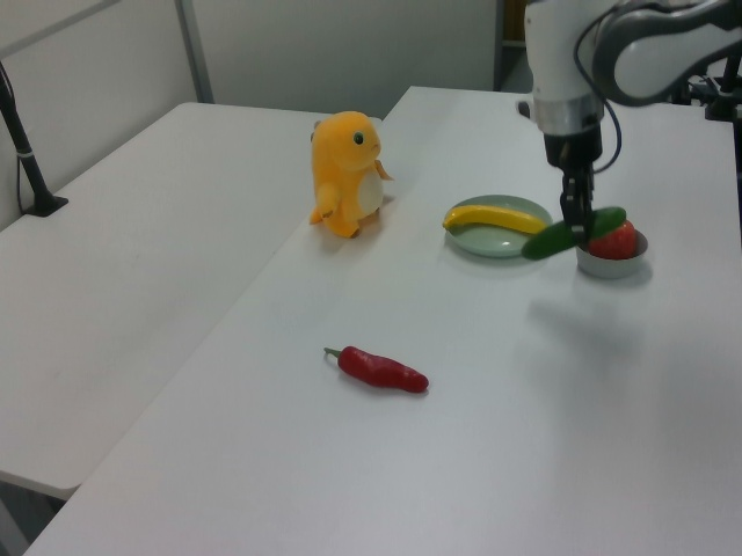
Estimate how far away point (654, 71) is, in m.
0.773
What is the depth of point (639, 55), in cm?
76.8
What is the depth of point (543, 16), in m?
0.853
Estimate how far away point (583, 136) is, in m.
0.938
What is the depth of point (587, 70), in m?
0.887
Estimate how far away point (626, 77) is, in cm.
78.2
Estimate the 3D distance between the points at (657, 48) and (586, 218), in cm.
29.2
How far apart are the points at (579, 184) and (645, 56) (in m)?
0.231
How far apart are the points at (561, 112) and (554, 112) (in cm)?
0.9
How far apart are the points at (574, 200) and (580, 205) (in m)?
0.012
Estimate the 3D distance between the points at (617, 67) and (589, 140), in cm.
16.6
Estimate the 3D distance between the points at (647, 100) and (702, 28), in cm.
9.0
